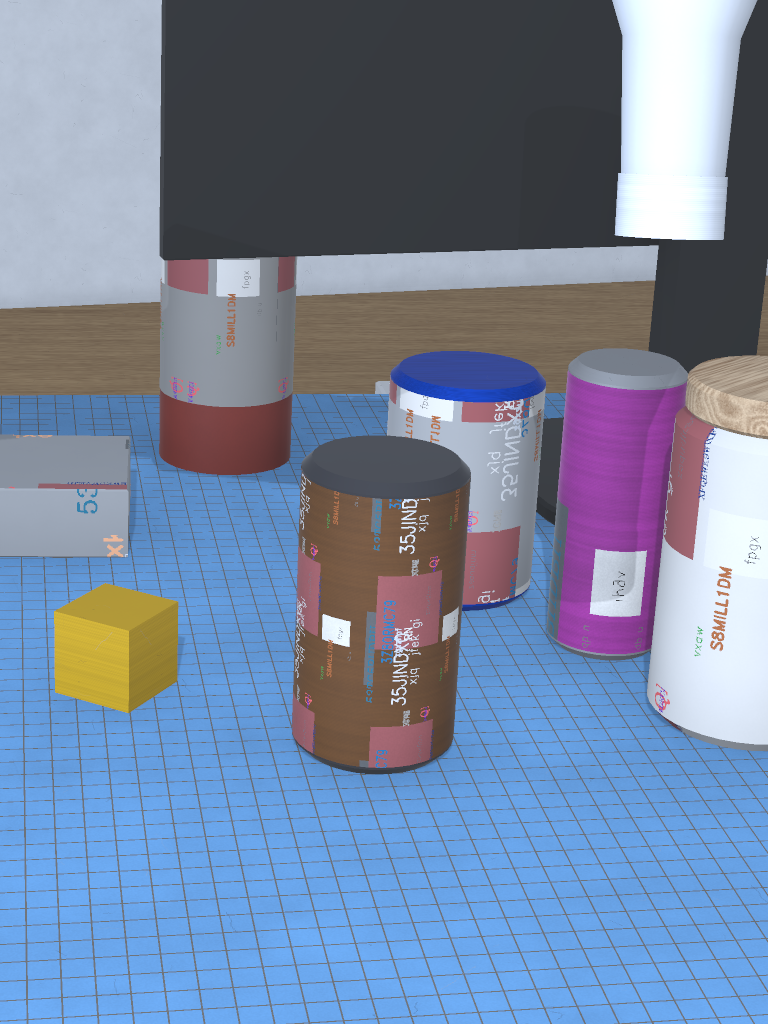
Question: What's the length of the vector from the block at column 116, row 647 to the can at column 612, row 500?
Answer: 22.5 cm

Question: What depth would a depth sensor at the camera report for the block at column 116, row 647?
Answer: 81.3 cm

Question: Of pixel column 21, row 44 and pixel column 92, row 743, which lies nearer to the camera?
Answer: pixel column 92, row 743

Question: Could you check if the can at column 612, row 500 is closer to the camera than 180 cm? Yes or no?
Answer: yes

Question: Along the viewing direction, how far away is pixel column 78, row 465?
Answer: 100.2 cm

Question: Could you work out the distance between pixel column 722, row 94 and pixel column 687, row 360?
Answer: 57.2 cm

Question: How far from the camera would you say pixel column 320, row 131 is?
Answer: 100.6 cm

